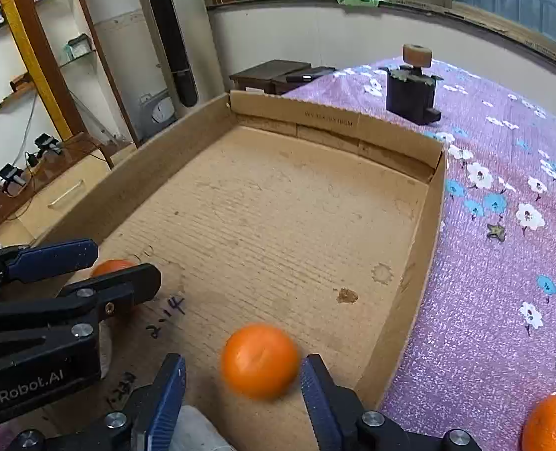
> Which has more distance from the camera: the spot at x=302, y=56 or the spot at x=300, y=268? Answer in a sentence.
Of the spot at x=300, y=268 and the spot at x=302, y=56, the camera is farther from the spot at x=302, y=56.
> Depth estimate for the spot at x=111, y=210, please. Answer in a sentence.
Measured from the camera, the spot at x=111, y=210 is 0.202 m away.
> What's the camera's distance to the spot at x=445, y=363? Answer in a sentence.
The spot at x=445, y=363 appears at a camera distance of 0.132 m.
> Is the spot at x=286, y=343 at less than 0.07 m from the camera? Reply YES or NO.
NO
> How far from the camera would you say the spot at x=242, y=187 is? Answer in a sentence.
The spot at x=242, y=187 lies at roughly 0.229 m from the camera.
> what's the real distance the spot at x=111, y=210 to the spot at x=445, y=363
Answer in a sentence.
From the spot at x=111, y=210 to the spot at x=445, y=363 it is 0.238 m.
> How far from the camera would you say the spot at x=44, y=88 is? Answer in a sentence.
By my estimate, the spot at x=44, y=88 is 1.263 m from the camera.
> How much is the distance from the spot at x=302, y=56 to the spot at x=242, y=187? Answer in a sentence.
A string stretched from the spot at x=302, y=56 to the spot at x=242, y=187 would measure 1.568 m.
